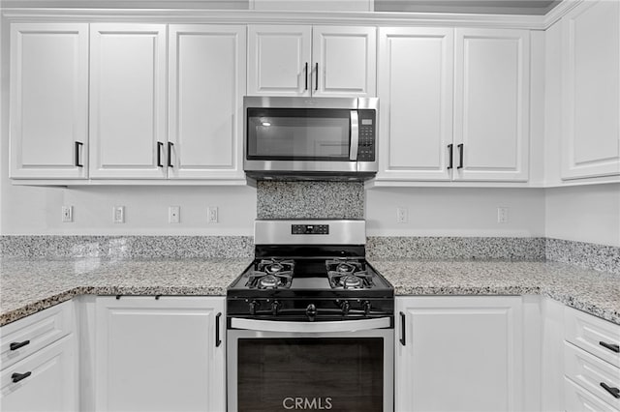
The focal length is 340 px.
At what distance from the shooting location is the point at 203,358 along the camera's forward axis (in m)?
1.53

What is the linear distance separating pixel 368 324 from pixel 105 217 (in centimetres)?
186

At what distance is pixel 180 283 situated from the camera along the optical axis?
1.57 metres

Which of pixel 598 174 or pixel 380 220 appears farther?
pixel 380 220

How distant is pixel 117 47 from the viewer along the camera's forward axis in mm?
1919

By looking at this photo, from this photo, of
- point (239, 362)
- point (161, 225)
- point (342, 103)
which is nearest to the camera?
point (239, 362)

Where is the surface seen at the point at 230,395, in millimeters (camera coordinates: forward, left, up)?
(1526, 361, -854)

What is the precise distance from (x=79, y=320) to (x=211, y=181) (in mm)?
917

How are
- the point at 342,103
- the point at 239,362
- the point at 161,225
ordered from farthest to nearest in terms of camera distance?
1. the point at 161,225
2. the point at 342,103
3. the point at 239,362

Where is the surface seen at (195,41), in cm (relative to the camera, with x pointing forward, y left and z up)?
(192, 65, 94)

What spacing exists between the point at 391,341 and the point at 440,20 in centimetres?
177

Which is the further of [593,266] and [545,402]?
[593,266]

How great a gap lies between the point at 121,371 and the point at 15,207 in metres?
1.53

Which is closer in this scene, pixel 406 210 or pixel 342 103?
pixel 342 103

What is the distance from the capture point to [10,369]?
3.94 feet

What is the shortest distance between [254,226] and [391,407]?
1257mm

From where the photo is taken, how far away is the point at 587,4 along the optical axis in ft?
5.53

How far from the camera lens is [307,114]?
1869 millimetres

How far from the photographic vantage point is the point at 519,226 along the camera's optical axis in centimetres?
229

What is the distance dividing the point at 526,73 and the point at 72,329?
2.71 m

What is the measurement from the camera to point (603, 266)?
1848mm

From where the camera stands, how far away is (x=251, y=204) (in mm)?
2279

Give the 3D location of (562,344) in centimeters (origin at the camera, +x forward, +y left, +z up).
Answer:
(147, -109, -60)
